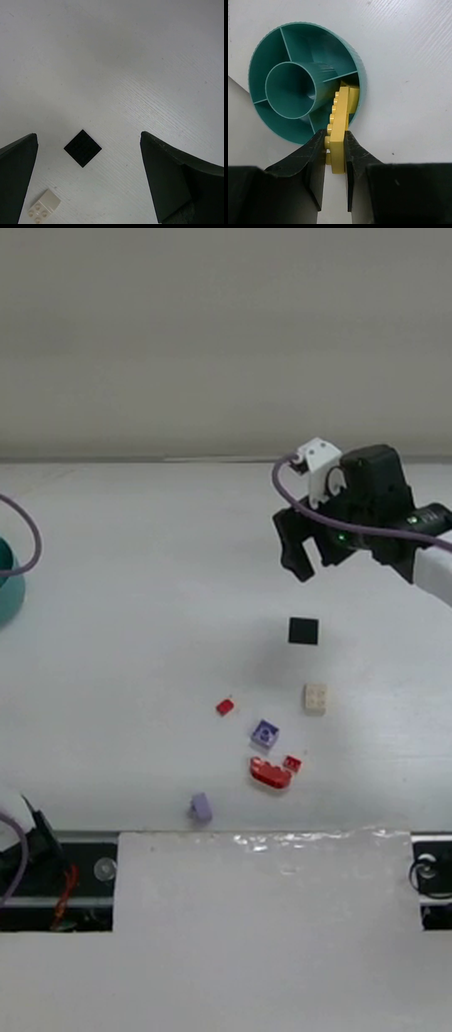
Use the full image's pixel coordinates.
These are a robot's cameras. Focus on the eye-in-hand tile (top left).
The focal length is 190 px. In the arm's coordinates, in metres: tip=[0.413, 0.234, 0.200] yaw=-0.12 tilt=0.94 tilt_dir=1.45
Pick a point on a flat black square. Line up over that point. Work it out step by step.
Flat black square: at (82, 147)
Going straight down, the gripper lands at: (93, 131)
Offset right in the image: about -0.018 m
Offset up in the image: about -0.028 m
Image right, in the arm's axes = (cos(yaw), sin(yaw)) = (cos(-0.12), sin(-0.12)) = (0.993, -0.120)
Image up, in the arm's axes = (-sin(yaw), cos(yaw)) = (0.120, 0.993)
Move = offset right * image right + offset up * image up = -0.018 * (0.993, -0.120) + (-0.028) * (0.120, 0.993) = (-0.021, -0.026) m
Target = tip + move = (0.413, 0.234) + (-0.021, -0.026) = (0.392, 0.208) m
Distance to move = sqrt((-0.021)^2 + (-0.026)^2) = 0.033 m
Lined up before moving (within 0.02 m)? 0.033 >= 0.02, so no
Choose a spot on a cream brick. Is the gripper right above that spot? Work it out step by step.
Cream brick: at (44, 207)
Going straight down, the gripper lands at: (93, 131)
Offset right in the image: about -0.083 m
Offset up in the image: about -0.125 m
Image right, in the arm's axes = (cos(yaw), sin(yaw)) = (cos(-0.12), sin(-0.12)) = (0.993, -0.120)
Image up, in the arm's axes = (-sin(yaw), cos(yaw)) = (0.120, 0.993)
Move = offset right * image right + offset up * image up = -0.083 * (0.993, -0.120) + (-0.125) * (0.120, 0.993) = (-0.097, -0.114) m
Target = tip + move = (0.413, 0.234) + (-0.097, -0.114) = (0.316, 0.120) m
Distance to move = sqrt((-0.097)^2 + (-0.114)^2) = 0.150 m
Lined up (within 0.02 m)? 0.150 >= 0.02, so no
